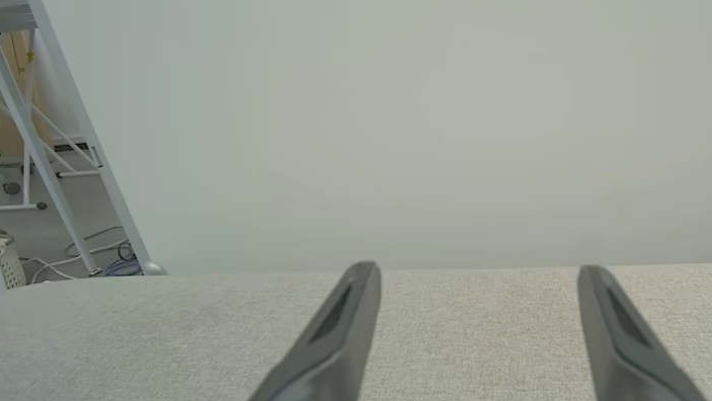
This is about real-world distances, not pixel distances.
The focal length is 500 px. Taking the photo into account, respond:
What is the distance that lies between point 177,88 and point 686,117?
2.274ft

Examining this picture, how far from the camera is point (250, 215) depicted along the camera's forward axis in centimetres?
84.2

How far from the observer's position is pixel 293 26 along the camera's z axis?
2.244 feet

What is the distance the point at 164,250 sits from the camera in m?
0.947

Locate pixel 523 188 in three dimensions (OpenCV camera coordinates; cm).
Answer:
(22.7, -1.6, 65.5)

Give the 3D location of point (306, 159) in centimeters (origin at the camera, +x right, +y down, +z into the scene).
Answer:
(-6.8, -5.8, 76.2)

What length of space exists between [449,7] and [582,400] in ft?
1.557

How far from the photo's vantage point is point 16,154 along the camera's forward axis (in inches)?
109.63

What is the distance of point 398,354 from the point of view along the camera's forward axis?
371mm

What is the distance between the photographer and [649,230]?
1.999 feet

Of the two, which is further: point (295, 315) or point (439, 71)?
point (439, 71)

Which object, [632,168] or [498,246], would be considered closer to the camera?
[632,168]

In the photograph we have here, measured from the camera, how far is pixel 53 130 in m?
3.190

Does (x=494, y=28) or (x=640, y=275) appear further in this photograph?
(x=494, y=28)

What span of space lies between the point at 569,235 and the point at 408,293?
0.316 meters

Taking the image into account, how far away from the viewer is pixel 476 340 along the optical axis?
1.201 ft

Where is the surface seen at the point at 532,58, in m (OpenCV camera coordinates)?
(0.212, -0.173, 0.584)

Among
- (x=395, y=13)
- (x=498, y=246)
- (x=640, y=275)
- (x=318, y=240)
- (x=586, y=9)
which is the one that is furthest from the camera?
(x=318, y=240)

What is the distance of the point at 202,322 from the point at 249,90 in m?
0.374

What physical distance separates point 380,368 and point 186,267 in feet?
2.158

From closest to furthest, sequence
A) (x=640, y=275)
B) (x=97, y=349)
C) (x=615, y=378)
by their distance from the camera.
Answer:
(x=615, y=378) < (x=640, y=275) < (x=97, y=349)

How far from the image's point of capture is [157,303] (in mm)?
544

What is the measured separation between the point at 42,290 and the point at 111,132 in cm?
29.4
